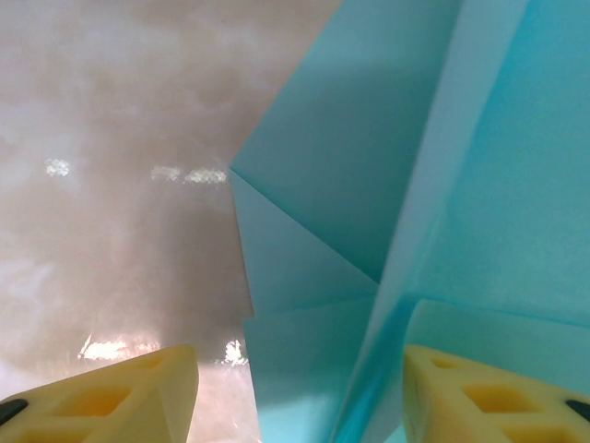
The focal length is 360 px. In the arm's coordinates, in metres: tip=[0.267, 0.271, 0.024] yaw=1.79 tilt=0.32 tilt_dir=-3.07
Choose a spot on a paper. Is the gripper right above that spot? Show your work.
Paper: at (369, 166)
Spot straight below the gripper: (295, 344)
Gap right in the picture ≈ 0.022 m
Gap up in the picture ≈ 0.051 m
Picture right, in the arm's axes = (cos(yaw), sin(yaw)) = (cos(1.79), sin(1.79)) = (-0.217, 0.976)
Picture up, in the arm's axes = (-sin(yaw), cos(yaw)) = (-0.976, -0.217)
Move = gap right · picture right + gap up · picture up = 0.022 · (-0.217, 0.976) + 0.051 · (-0.976, -0.217) = (-0.055, 0.010) m
New position = tip + move = (0.267, 0.271) + (-0.055, 0.010) = (0.212, 0.281) m
Distance to move = √((-0.055)² + 0.010²) = 0.056 m
Lined up (within 0.02 m)? 0.056 ≥ 0.02, so no
